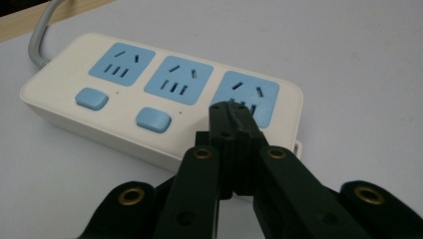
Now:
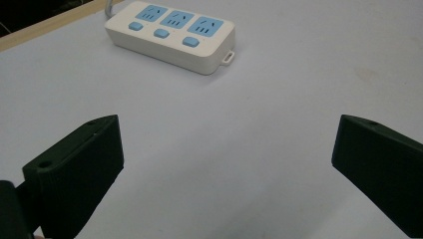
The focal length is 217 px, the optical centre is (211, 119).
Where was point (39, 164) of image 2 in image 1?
on the gripper
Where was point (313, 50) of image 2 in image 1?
out of view
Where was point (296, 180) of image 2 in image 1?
out of view
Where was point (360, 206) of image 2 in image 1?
out of view
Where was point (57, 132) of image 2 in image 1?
out of view
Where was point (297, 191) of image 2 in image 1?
out of view
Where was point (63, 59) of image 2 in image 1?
out of view
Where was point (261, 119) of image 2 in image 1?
out of view
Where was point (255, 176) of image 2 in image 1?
out of view
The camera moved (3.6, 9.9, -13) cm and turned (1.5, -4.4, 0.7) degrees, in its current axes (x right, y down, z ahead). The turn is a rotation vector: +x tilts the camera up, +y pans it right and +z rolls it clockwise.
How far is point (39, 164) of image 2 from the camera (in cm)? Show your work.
In image 1: it moves with the camera, so can't triangulate
Estimated depth ≈ 5.8 cm
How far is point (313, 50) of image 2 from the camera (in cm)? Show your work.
In image 1: out of view, so can't triangulate
Estimated depth ≈ 25.6 cm
